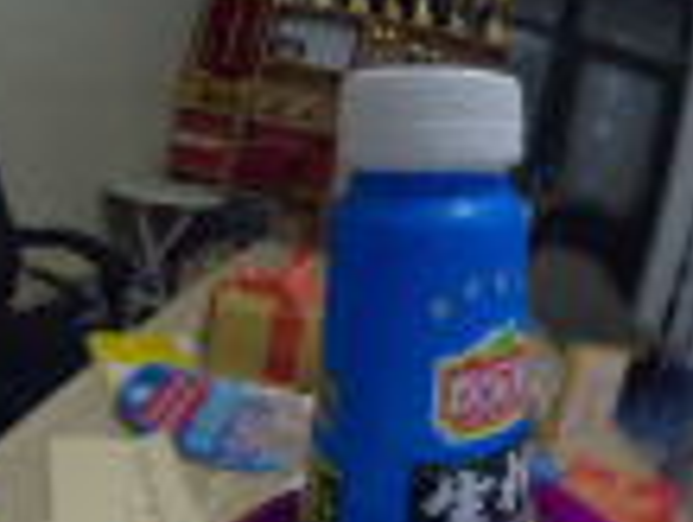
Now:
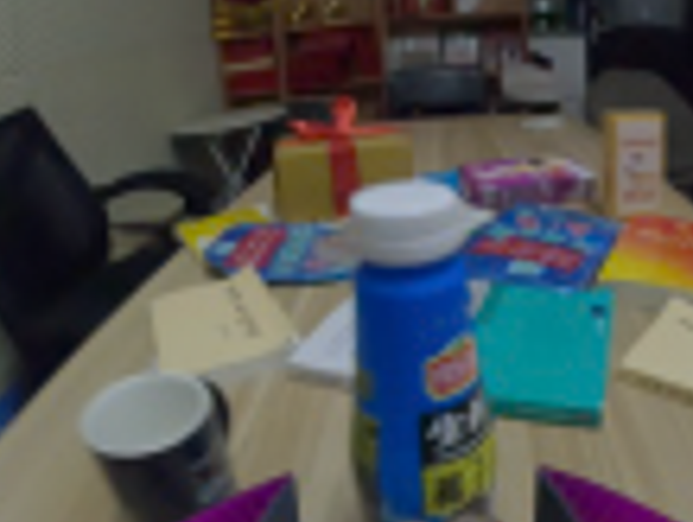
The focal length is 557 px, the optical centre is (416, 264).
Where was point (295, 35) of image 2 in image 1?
[255, 125]
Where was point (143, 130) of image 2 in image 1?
[77, 173]
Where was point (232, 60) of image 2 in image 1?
[185, 130]
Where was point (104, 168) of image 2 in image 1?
[31, 210]
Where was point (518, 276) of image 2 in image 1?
hidden
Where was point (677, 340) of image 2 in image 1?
out of view
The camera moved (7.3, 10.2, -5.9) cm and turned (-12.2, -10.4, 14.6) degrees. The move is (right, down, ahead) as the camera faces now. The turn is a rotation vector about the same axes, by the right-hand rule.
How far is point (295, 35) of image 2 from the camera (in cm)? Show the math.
Same point in image 1: (255, 125)
Lens distortion: too large to triangulate
Estimated depth: about 306.6 cm
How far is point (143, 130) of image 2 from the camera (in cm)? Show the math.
Same point in image 1: (77, 173)
Lens distortion: too large to triangulate
Estimated depth: about 236.4 cm
